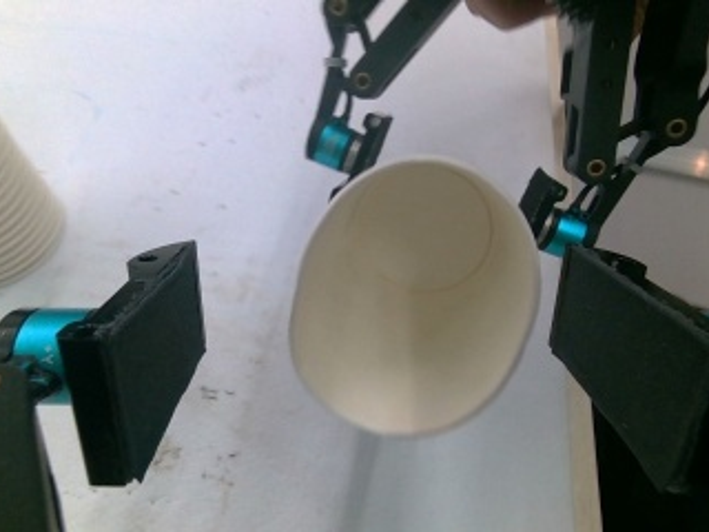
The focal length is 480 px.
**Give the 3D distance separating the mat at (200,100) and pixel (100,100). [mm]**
70 mm

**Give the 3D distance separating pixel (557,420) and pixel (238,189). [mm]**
209 mm

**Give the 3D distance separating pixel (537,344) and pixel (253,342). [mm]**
139 mm

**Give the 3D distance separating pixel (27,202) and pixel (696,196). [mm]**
1227 mm

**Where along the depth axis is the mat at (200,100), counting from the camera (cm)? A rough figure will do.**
33 cm

